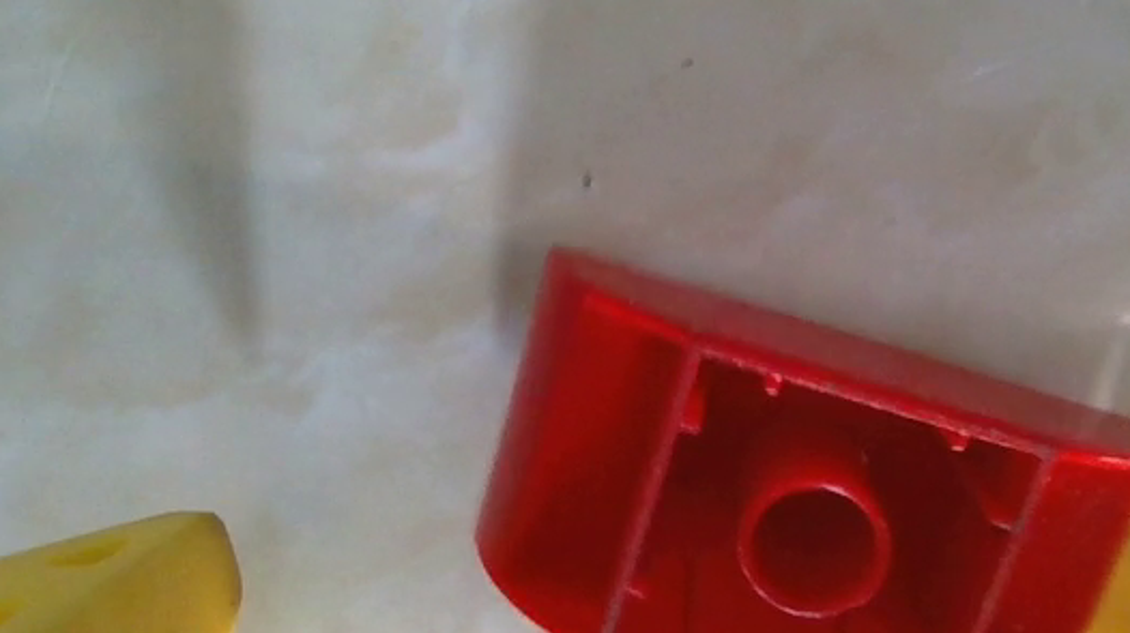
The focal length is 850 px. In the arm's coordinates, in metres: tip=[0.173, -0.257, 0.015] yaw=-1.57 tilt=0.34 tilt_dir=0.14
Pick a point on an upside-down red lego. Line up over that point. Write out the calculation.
Upside-down red lego: at (815, 537)
Spot straight below the gripper: (656, 561)
Offset right in the picture ≈ 0.016 m
Offset up in the picture ≈ 0.009 m
Picture right, in the arm's axes = (cos(yaw), sin(yaw)) = (cos(-1.57), sin(-1.57)) = (0.001, -1.000)
Picture up, in the arm's axes = (-sin(yaw), cos(yaw)) = (1.000, 0.001)
Move = offset right · picture right + offset up · picture up = 0.016 · (0.001, -1.000) + 0.009 · (1.000, 0.001) = (0.009, -0.016) m
Target = tip + move = (0.173, -0.257) + (0.009, -0.016) = (0.182, -0.273) m
Length of the move = √(0.009² + (-0.016)²) = 0.018 m
Lined up before the move (within 0.02 m)? 0.018 < 0.02, so yes
